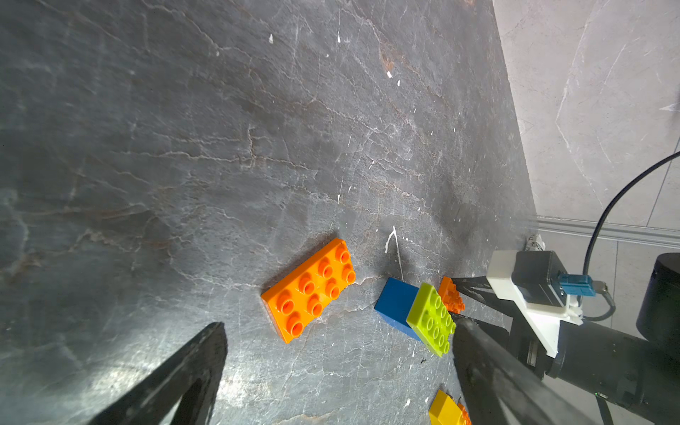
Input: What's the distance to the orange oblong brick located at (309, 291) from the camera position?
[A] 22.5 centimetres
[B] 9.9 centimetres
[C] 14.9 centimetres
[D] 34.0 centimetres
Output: [C] 14.9 centimetres
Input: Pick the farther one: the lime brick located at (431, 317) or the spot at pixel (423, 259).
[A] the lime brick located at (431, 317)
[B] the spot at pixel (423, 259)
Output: [B] the spot at pixel (423, 259)
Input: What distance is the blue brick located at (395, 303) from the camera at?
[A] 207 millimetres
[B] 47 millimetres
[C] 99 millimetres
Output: [A] 207 millimetres
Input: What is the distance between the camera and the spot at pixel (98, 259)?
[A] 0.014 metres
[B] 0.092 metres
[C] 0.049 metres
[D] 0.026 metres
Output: [B] 0.092 metres
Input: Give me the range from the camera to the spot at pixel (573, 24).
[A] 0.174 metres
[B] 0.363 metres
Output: [B] 0.363 metres
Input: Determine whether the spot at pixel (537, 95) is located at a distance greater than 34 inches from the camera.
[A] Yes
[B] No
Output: [B] No
